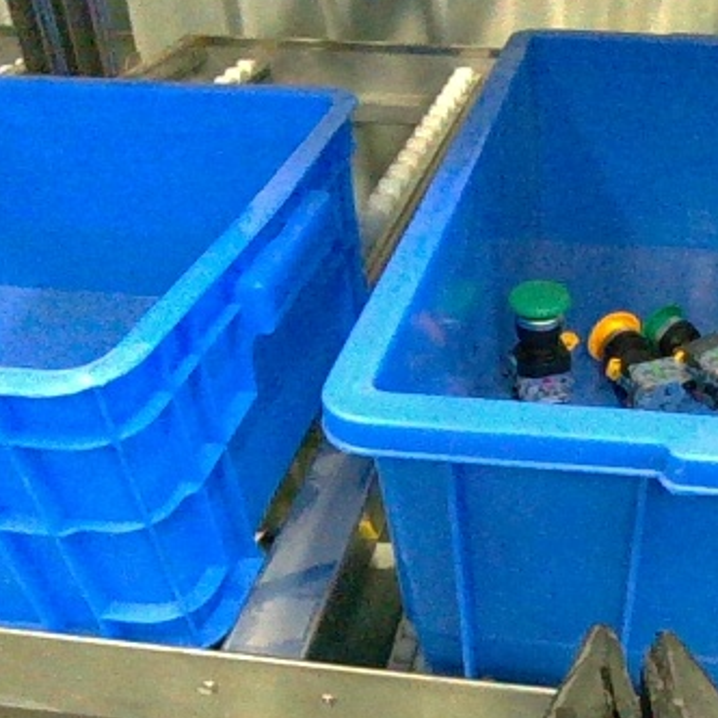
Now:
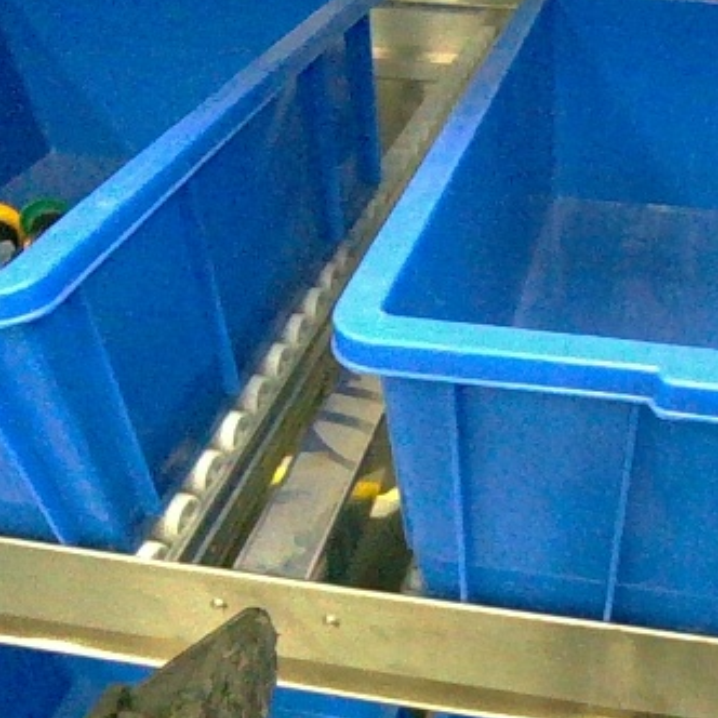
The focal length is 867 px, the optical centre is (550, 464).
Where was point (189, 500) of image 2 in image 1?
hidden
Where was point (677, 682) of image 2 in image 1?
out of view
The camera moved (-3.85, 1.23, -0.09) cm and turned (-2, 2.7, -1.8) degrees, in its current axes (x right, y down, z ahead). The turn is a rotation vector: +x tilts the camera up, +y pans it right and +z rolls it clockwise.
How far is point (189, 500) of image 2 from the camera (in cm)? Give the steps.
Same point in image 1: hidden, so can't triangulate
Estimated depth ≈ 44.2 cm
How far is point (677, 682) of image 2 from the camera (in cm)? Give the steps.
Same point in image 1: out of view, so can't triangulate
Estimated depth ≈ 38.3 cm
